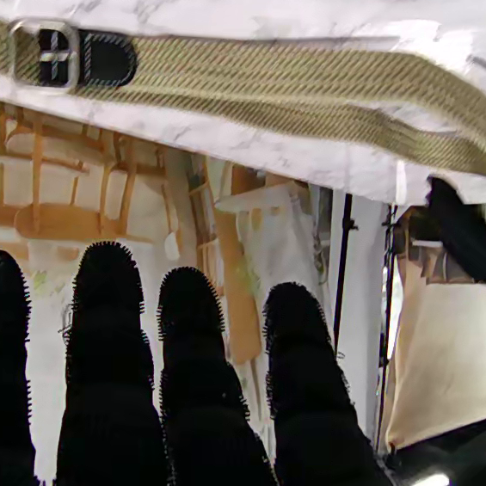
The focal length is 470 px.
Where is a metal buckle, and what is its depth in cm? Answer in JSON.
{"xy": [56, 56], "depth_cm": 29.8}
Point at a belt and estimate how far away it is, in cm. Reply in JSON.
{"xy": [281, 88], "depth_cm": 29.5}
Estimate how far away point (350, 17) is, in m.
0.252
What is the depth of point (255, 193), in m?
1.202
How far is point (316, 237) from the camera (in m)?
1.406
